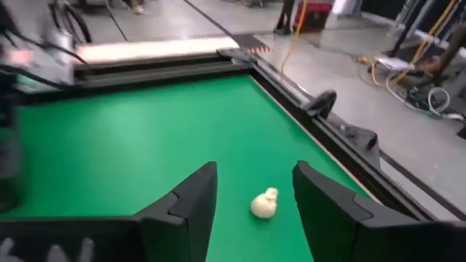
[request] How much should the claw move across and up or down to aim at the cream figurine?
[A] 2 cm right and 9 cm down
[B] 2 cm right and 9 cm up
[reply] [A]
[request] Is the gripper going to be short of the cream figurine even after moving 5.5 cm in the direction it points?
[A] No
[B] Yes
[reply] [B]
